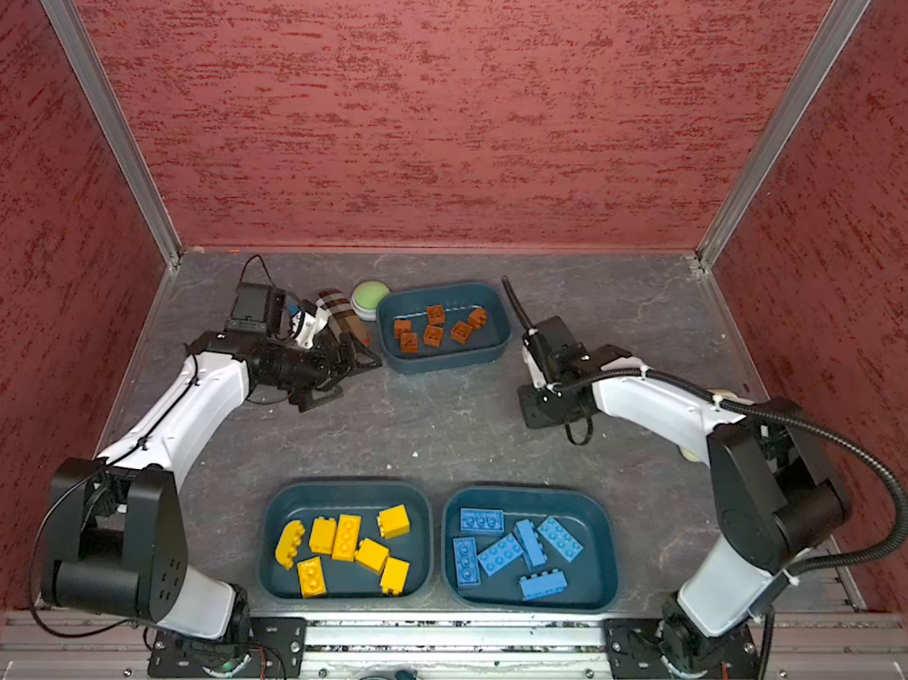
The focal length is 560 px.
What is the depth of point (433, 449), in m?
0.946
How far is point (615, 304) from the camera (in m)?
1.163
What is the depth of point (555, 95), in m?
0.994
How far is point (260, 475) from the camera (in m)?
0.914
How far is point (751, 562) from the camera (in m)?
0.500
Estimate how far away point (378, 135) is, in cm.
106.0
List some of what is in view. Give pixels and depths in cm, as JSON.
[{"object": "blue brick", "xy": [552, 528], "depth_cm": 85.2}, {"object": "blue brick", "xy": [506, 551], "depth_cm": 81.8}, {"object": "yellow brick tall", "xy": [349, 525], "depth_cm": 85.3}, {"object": "yellow brick", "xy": [394, 521], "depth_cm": 84.1}, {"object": "yellow brick", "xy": [323, 534], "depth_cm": 82.5}, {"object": "blue brick", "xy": [531, 548], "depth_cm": 81.6}]
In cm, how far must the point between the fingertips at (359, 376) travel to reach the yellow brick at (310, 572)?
28.7
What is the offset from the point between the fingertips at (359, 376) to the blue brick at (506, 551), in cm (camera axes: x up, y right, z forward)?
-25.0, 21.9, -4.0
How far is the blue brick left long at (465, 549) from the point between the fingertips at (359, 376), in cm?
30.6
